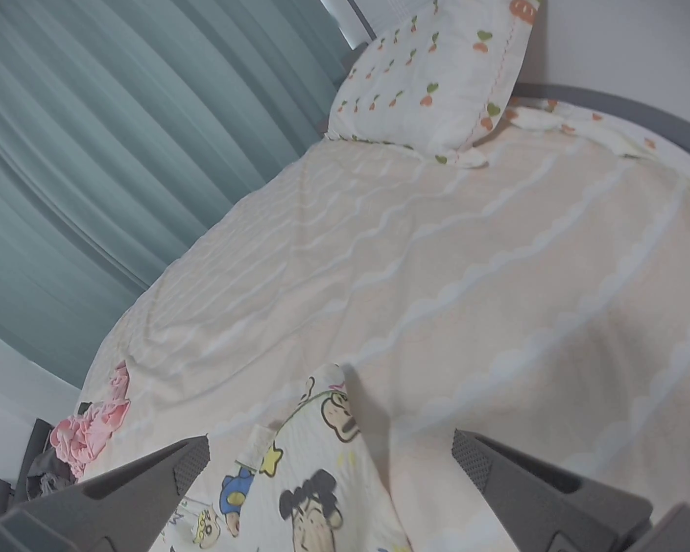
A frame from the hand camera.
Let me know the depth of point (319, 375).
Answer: 184 millimeters
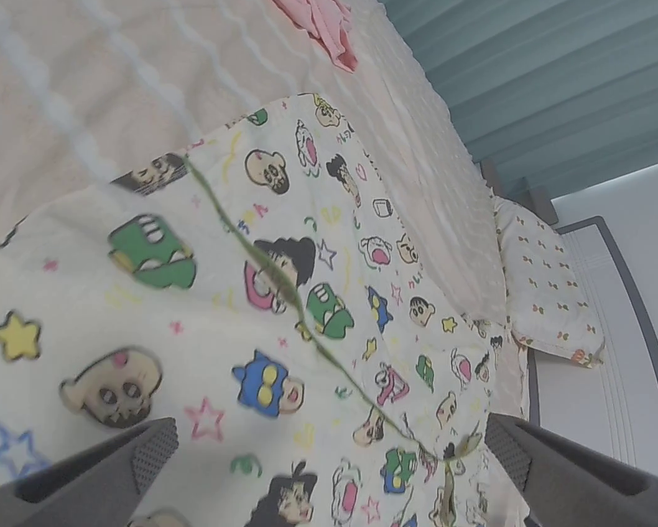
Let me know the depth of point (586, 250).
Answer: 1150 millimeters
